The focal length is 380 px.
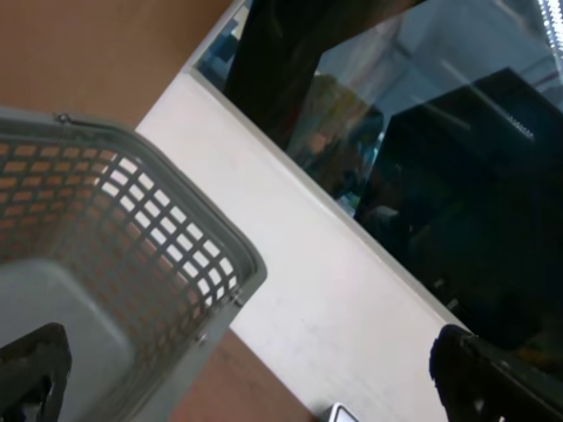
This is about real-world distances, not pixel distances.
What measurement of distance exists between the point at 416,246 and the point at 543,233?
23.9 centimetres

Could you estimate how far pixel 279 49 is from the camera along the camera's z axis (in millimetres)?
853

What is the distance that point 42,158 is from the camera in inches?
16.31

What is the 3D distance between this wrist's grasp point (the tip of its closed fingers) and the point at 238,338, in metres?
0.830

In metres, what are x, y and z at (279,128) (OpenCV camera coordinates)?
(-0.006, -0.190, 0.880)

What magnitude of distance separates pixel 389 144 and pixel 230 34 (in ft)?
1.439

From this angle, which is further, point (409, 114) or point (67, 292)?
point (409, 114)

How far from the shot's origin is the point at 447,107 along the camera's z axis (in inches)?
31.83

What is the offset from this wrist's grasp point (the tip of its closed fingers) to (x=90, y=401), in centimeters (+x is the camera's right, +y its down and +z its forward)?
(-23.0, 20.6, 36.1)

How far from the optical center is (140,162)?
54.0cm

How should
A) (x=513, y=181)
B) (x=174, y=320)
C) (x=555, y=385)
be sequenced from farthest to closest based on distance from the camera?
(x=513, y=181)
(x=174, y=320)
(x=555, y=385)

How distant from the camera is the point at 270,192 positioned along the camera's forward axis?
84.8cm

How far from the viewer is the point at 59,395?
9.2 cm

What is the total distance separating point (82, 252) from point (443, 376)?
0.585 m

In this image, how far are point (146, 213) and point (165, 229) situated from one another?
0.037m

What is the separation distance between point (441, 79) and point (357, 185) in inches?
10.69

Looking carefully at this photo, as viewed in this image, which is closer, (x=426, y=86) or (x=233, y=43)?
(x=426, y=86)

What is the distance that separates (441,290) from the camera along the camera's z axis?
2.809 ft

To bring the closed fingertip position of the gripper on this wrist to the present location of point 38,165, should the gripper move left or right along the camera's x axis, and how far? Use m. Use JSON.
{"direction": "left", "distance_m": 0.272}

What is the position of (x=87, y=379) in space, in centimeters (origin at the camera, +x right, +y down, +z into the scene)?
(-25.3, 22.0, 47.3)

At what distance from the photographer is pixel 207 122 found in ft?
2.824

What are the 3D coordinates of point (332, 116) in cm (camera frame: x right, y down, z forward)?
(11.1, -20.9, 85.6)

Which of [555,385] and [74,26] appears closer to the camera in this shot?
[555,385]

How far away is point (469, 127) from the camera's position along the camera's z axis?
2.645 ft

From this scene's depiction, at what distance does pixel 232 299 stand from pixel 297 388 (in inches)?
23.10

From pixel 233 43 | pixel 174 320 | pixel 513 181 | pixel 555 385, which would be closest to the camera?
pixel 555 385

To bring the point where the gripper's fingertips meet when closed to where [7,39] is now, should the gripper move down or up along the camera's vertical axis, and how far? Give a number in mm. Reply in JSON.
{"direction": "up", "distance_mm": 273}
